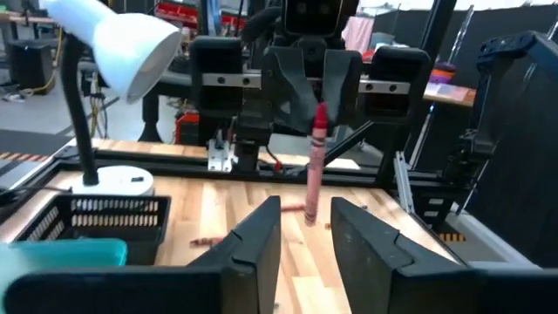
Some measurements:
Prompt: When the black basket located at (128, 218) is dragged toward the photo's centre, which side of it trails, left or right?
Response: Left

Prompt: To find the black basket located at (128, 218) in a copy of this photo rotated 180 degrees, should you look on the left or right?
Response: Right

